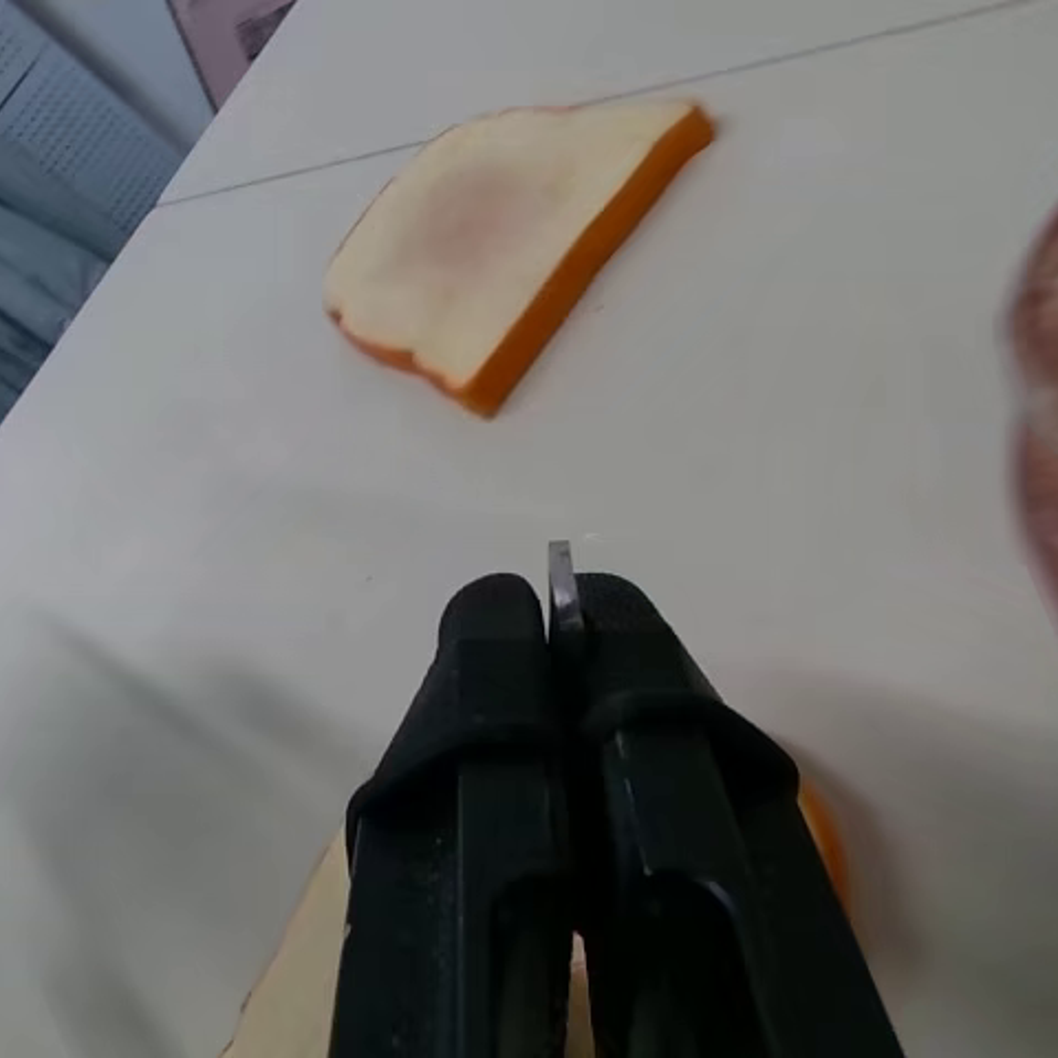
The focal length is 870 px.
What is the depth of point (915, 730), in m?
0.145
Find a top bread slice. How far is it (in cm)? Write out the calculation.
Position in the image: (474, 252)
Endpoints: (390, 362), (592, 106)
Size in pixels = sqrt((592 - 390)^2 + (362 - 106)^2) = 326 px
Real size ≈ 11.4 cm
Depth = focal length * real size / size in pixels = 870 * 11.4 / 326 = 30.4 cm
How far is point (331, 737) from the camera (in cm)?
23.8
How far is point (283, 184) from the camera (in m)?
0.512
